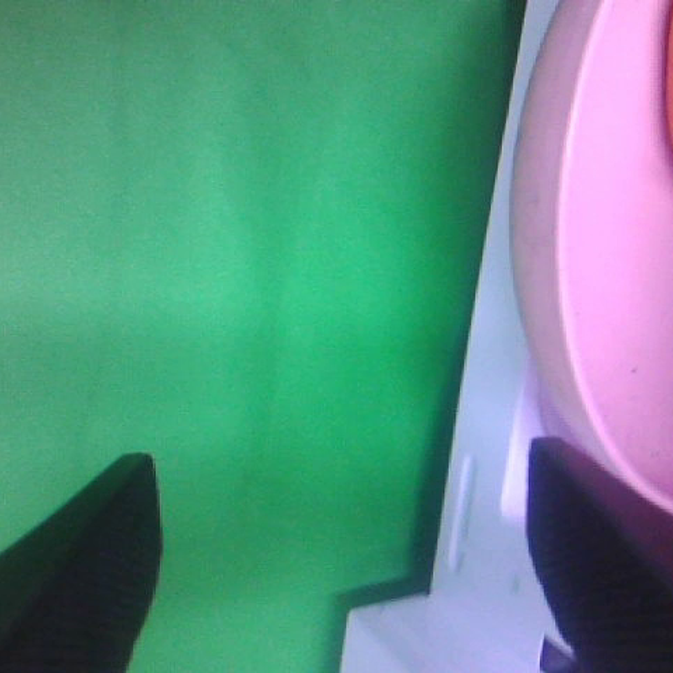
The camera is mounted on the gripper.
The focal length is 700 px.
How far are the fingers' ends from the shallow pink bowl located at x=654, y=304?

15.5 cm

